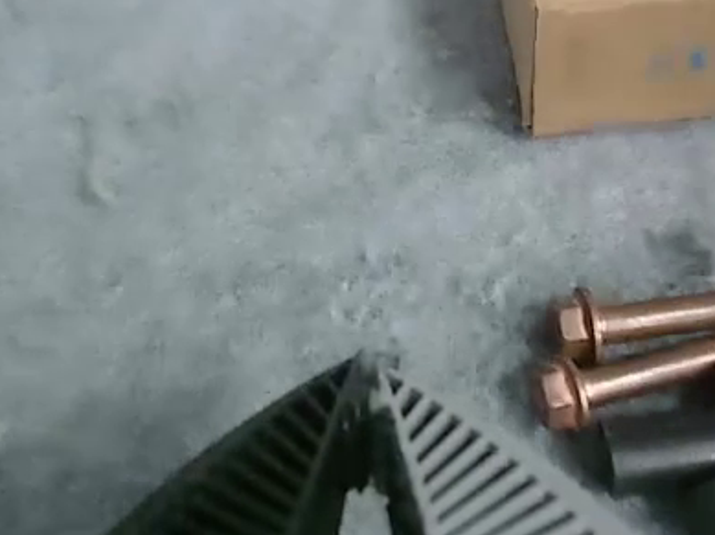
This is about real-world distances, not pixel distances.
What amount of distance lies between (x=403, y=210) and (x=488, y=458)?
5.72 inches

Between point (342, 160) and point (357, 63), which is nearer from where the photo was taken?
point (342, 160)

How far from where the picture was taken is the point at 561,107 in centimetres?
23.5

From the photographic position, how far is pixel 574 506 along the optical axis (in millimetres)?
93

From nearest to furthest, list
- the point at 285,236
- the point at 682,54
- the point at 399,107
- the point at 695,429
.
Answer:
the point at 695,429 → the point at 682,54 → the point at 285,236 → the point at 399,107

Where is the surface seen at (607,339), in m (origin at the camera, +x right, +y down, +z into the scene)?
(0.061, 0.018, 0.200)

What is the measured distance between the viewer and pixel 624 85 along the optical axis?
227mm

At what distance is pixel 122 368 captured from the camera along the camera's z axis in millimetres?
230

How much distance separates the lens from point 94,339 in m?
0.236

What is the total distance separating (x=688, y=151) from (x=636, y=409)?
8.6 centimetres

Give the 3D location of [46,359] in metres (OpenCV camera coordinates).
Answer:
(-0.085, 0.025, 0.235)

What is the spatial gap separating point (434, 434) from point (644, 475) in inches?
3.55

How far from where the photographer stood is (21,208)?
0.269m

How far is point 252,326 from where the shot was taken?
23.0 centimetres

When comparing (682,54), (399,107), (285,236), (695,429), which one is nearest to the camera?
(695,429)

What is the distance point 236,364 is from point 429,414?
121 mm

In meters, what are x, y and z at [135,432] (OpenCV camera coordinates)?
(-0.057, 0.042, 0.218)

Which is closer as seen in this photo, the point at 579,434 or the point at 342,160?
the point at 579,434

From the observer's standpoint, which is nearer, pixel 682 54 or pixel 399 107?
pixel 682 54

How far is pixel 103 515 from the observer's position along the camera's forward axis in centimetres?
20.7

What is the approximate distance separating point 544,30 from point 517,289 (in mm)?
69

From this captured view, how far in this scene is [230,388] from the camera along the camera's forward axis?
0.723 ft

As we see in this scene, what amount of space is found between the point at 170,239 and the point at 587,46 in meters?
0.132
